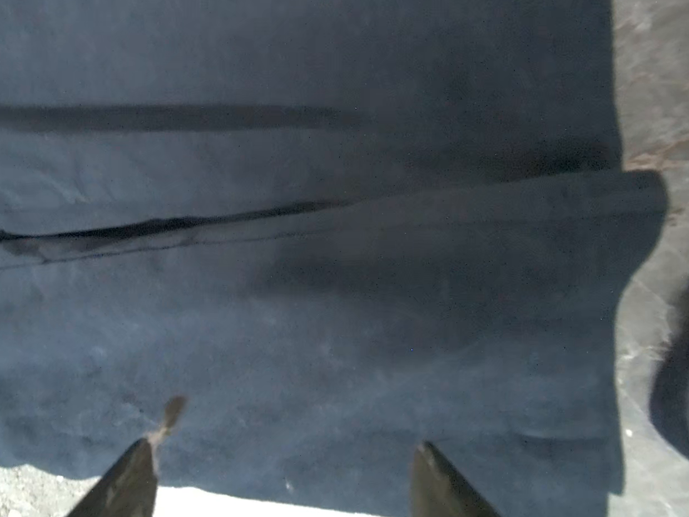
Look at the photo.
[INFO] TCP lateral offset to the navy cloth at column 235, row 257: 0.8in left.
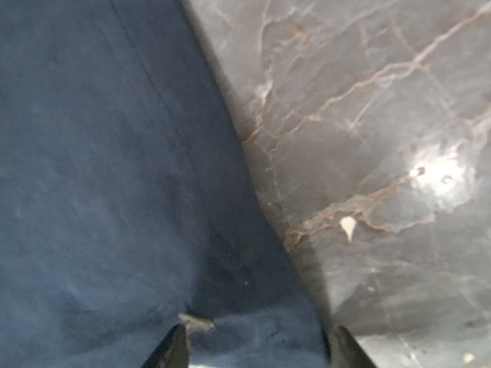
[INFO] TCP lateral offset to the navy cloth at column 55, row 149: 2.6in left.
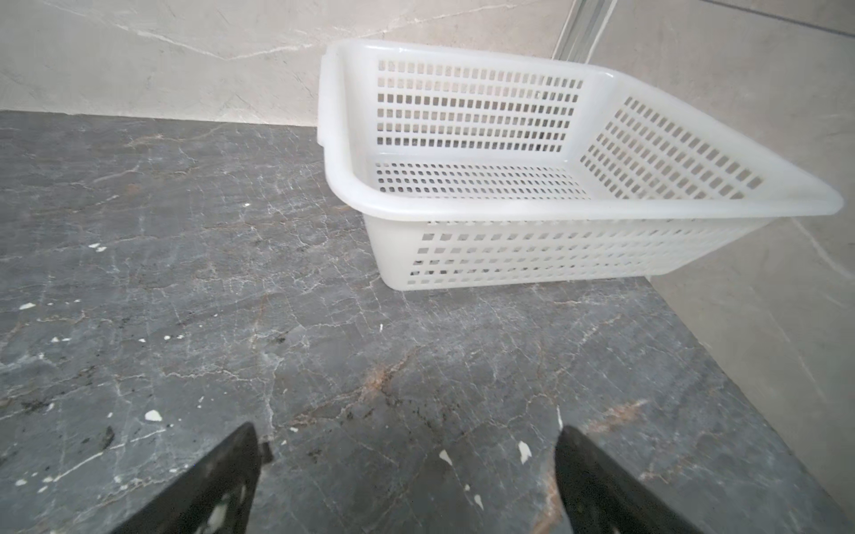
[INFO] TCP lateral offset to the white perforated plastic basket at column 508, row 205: 2.0in right.
